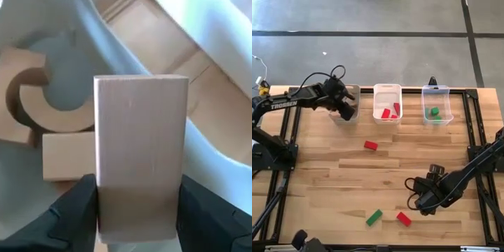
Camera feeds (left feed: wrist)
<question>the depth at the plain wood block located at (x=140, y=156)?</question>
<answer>9.0 cm</answer>
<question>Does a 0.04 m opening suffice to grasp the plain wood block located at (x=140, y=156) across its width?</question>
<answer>yes</answer>
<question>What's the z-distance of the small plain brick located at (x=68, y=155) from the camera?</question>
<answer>17.3 cm</answer>
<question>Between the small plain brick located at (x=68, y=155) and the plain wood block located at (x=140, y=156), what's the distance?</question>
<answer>9.1 cm</answer>
